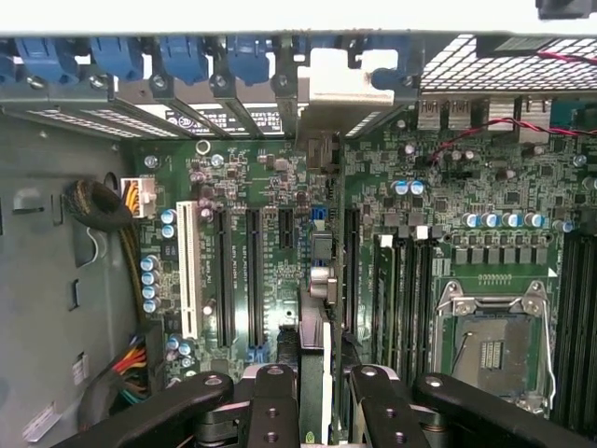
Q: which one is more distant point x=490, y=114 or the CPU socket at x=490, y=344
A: CPU socket at x=490, y=344
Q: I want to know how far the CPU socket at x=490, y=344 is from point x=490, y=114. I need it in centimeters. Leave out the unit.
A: 15
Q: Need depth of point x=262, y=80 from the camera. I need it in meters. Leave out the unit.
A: 0.12
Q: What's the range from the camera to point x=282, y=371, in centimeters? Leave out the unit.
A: 11
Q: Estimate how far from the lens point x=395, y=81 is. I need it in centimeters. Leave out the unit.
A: 12
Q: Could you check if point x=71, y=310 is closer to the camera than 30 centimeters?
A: yes
